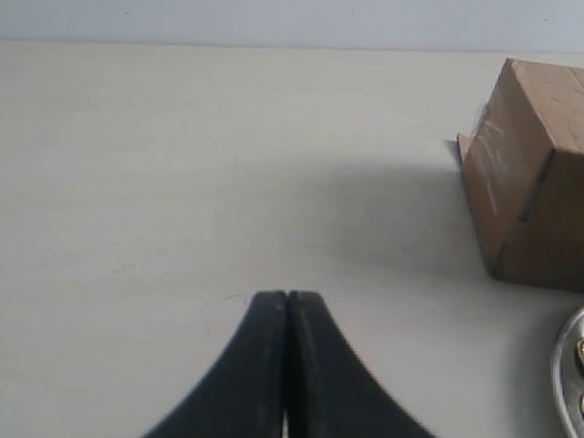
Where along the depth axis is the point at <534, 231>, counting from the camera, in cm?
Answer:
36.6 cm
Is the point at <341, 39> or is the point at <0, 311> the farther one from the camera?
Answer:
the point at <341, 39>
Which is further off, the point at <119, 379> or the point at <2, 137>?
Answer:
the point at <2, 137>
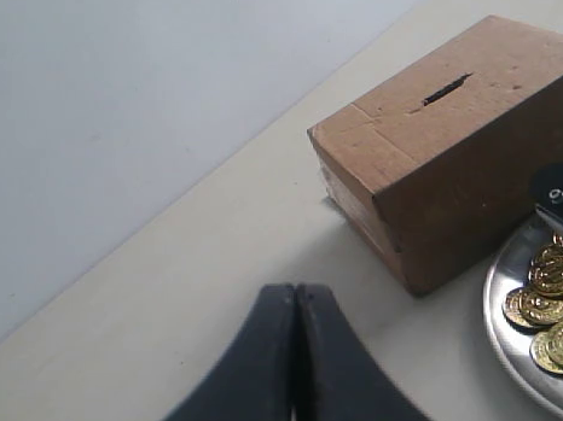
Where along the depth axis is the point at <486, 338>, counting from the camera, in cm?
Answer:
39.8 cm
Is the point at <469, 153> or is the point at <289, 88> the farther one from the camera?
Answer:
the point at <289, 88>
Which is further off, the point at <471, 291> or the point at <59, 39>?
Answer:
the point at <59, 39>
